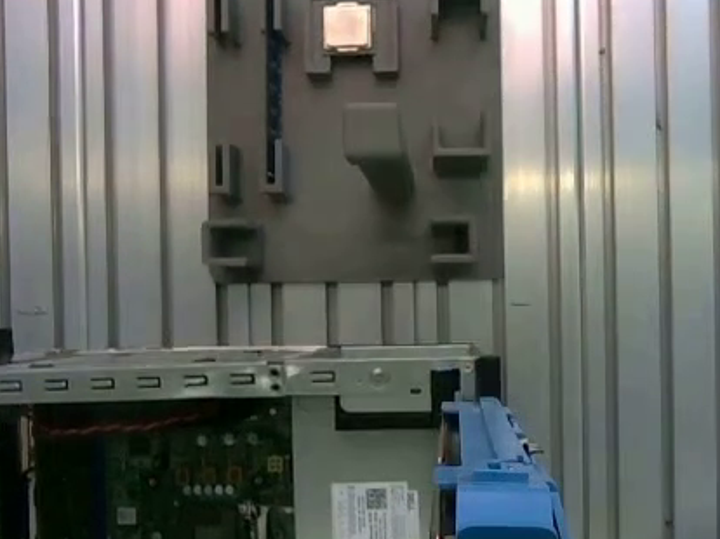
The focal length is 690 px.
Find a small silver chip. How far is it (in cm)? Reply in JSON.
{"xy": [345, 19], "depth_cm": 47.4}
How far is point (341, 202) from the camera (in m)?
0.488
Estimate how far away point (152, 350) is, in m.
0.457
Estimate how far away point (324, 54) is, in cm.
47.6
